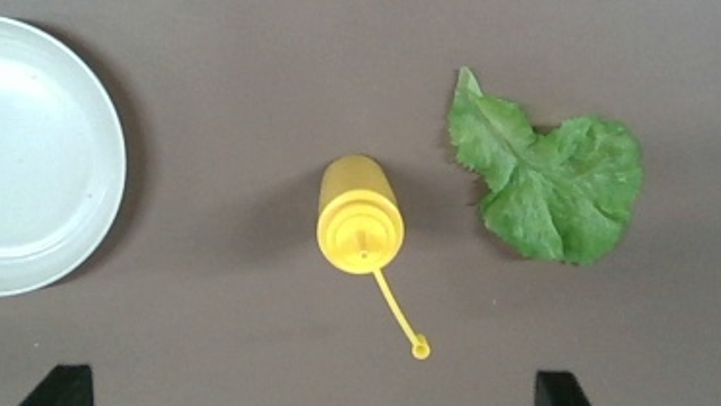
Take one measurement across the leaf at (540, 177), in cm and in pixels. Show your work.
Physical span: about 14.0 cm
Opposite edges: (455, 147), (631, 210)
Span in the image = sqrt((631 - 455)^2 + (210 - 147)^2) = 187 px
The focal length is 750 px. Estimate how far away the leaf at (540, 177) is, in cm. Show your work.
Depth = focal length * physical span / span in the image = 750 * 14.0 / 187 = 56.1 cm
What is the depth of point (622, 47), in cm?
54.9
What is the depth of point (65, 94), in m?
0.529
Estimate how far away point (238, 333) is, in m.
0.563
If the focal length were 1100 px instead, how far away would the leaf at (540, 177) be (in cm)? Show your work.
Depth = focal length * physical span / span in the image = 1100 * 14.0 / 187 = 82.4 cm
